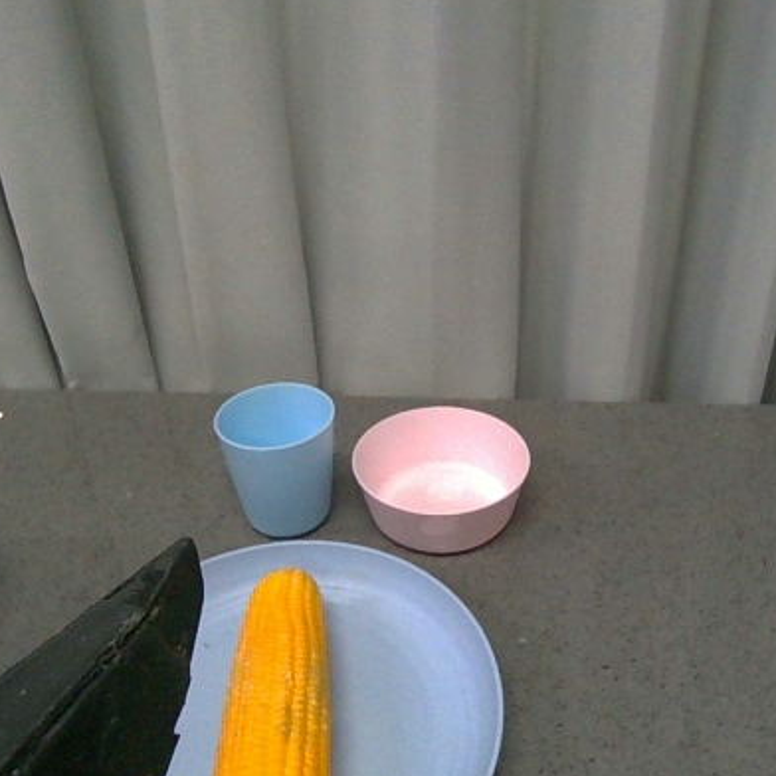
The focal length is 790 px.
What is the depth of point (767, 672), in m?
0.429
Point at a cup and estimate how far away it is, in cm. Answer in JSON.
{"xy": [276, 458], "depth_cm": 48.4}
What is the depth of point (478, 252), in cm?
60.7
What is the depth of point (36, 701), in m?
0.070
